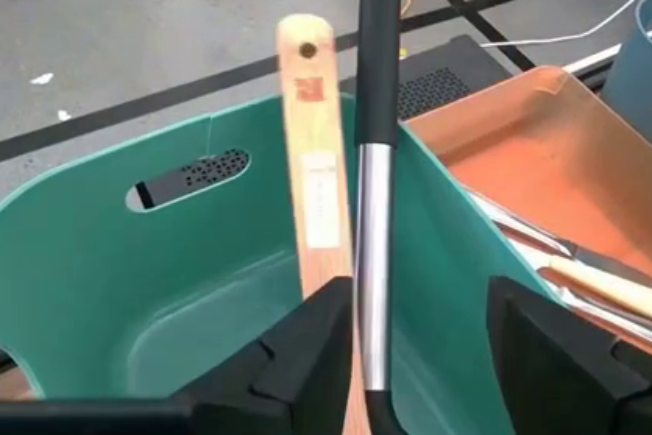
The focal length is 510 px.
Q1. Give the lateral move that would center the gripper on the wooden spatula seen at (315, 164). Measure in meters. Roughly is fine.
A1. Something like 0.04 meters to the left.

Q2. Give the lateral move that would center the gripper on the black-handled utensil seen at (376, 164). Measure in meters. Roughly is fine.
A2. Something like 0.01 meters to the left.

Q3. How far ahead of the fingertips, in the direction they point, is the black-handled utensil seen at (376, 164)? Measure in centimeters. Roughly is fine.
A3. Roughly 12 centimeters.

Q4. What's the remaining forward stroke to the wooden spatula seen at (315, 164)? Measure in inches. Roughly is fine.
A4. Roughly 4 inches.

